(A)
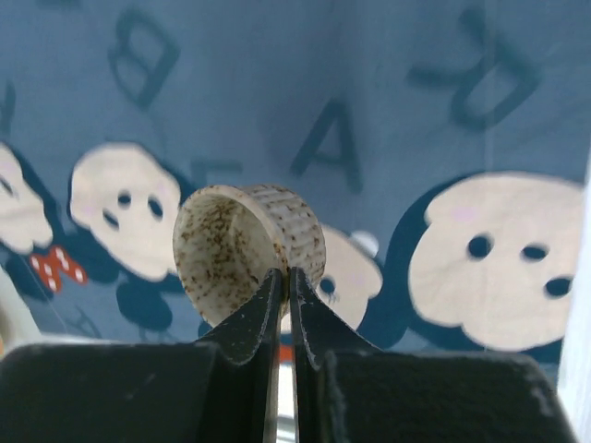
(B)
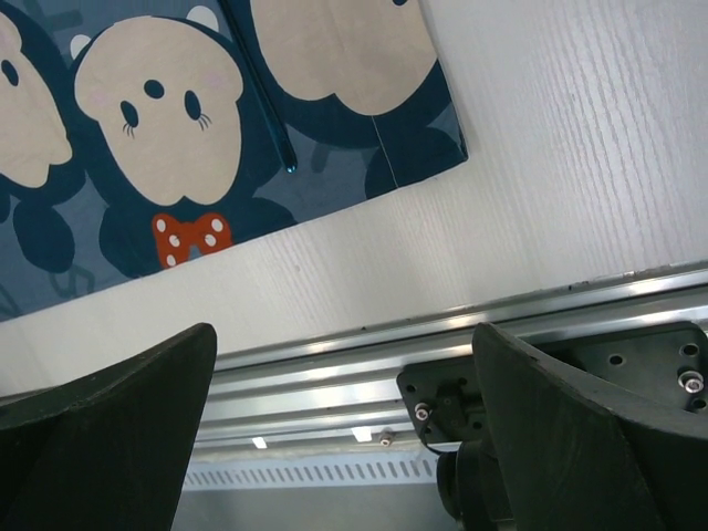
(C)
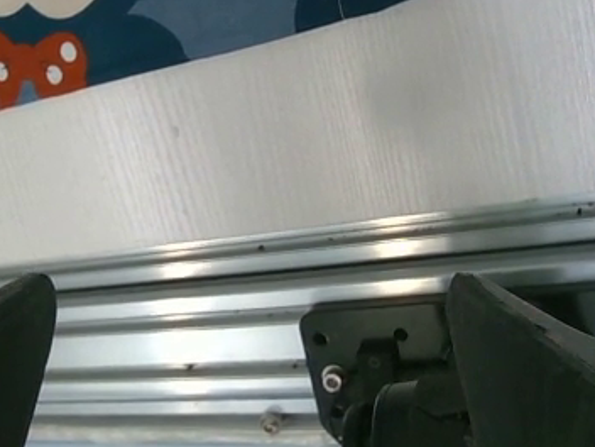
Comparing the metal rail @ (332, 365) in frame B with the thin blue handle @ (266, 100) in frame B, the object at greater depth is the metal rail.
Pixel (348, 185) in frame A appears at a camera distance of 0.245 m.
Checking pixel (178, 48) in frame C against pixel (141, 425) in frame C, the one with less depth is pixel (178, 48) in frame C.
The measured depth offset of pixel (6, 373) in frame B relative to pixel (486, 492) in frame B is 0.314 m.
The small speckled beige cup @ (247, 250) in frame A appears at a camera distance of 0.196 m.
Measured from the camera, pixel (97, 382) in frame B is 0.091 m away.
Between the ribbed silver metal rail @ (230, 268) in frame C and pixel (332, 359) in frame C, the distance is 0.069 m.
